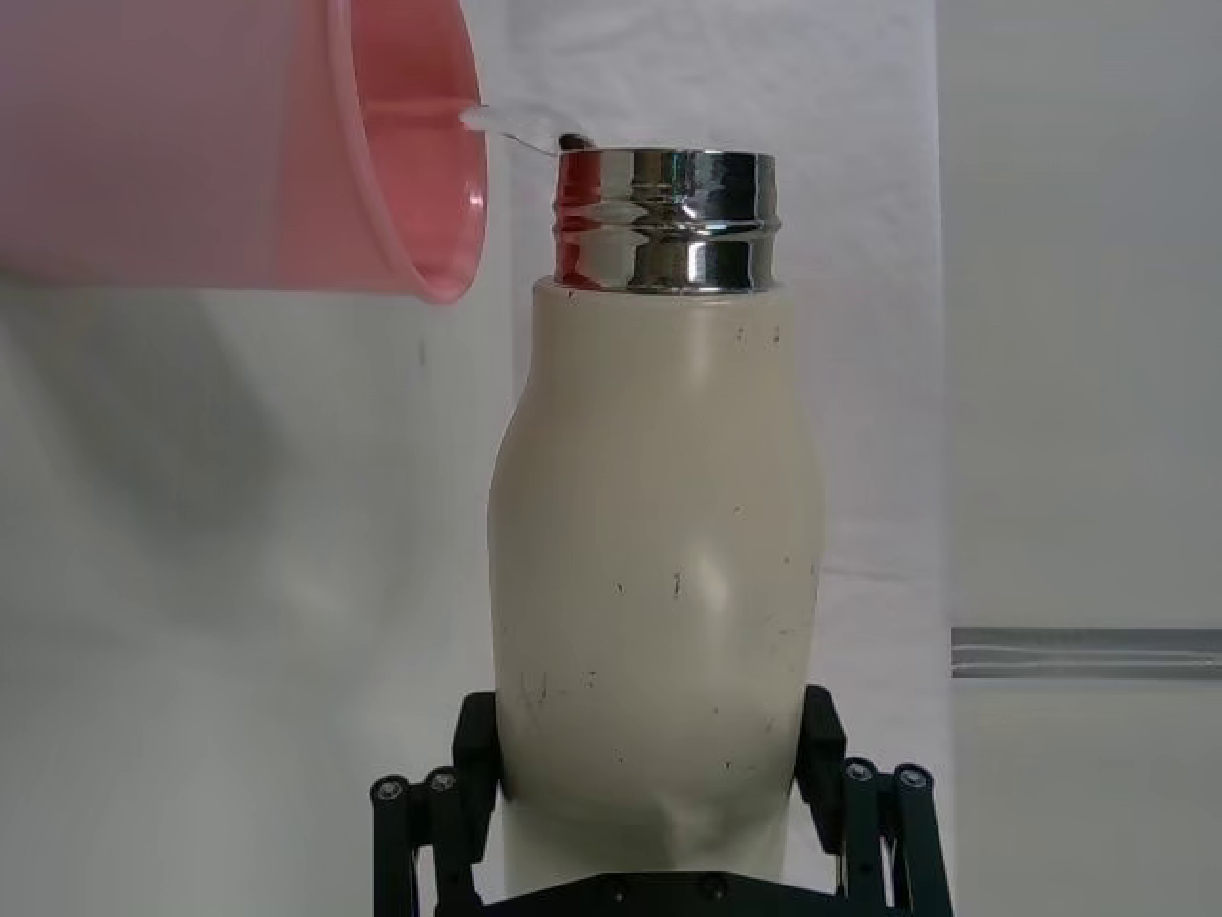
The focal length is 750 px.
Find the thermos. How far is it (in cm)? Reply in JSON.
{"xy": [655, 572], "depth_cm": 13.0}
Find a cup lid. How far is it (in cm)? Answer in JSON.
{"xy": [247, 144], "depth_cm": 11.2}
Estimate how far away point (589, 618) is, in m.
0.136
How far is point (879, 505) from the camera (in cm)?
54.8
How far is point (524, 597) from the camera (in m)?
0.142
